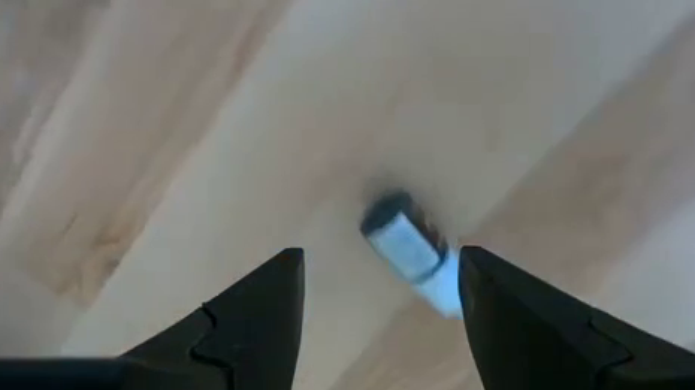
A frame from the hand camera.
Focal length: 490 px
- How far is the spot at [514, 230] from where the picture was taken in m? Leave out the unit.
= 0.161
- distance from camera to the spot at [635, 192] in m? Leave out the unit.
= 0.152
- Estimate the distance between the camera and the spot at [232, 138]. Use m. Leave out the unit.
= 0.154
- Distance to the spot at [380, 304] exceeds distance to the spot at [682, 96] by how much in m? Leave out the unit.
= 0.038
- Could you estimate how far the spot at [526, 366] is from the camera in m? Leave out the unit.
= 0.075
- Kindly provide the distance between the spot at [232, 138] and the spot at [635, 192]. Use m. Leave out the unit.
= 0.128
